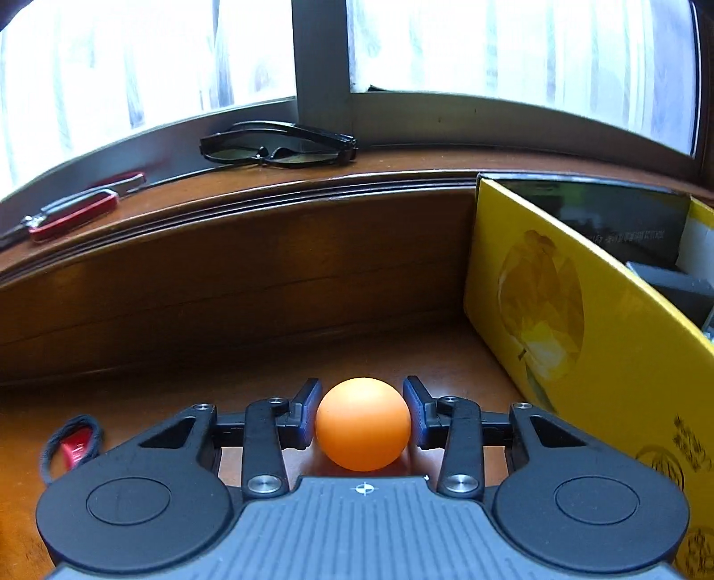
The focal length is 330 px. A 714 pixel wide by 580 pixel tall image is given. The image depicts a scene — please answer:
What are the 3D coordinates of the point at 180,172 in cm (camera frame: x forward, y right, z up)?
(26.7, -17.5, 12.6)

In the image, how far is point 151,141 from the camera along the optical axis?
24.7 cm

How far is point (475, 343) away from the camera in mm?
210

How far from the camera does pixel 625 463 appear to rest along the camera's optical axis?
50mm

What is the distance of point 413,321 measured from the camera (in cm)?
23.0

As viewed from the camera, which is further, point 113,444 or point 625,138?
point 625,138

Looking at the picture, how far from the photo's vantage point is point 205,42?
251mm

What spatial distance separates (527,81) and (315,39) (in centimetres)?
25.4

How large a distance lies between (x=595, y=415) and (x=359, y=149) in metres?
0.253

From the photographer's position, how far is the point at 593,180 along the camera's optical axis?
0.696 ft

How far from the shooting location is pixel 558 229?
122 mm

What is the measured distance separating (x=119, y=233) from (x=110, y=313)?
0.054 metres

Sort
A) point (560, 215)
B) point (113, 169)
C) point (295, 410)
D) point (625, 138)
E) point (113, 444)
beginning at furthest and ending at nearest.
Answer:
point (625, 138), point (113, 169), point (560, 215), point (113, 444), point (295, 410)

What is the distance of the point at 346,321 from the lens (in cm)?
22.4

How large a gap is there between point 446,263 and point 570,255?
104 mm

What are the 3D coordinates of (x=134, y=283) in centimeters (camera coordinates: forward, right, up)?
(16.9, -14.0, 1.3)

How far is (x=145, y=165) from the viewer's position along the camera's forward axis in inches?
10.04

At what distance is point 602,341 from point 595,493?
3.22 inches

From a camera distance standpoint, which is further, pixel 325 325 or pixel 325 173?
pixel 325 325

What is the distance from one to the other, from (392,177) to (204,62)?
0.896 ft

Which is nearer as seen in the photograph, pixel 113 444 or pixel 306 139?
pixel 113 444

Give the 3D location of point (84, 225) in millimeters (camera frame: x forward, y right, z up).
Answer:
(168, -196, 56)

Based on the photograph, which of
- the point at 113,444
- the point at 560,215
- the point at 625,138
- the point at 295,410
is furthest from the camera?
the point at 625,138
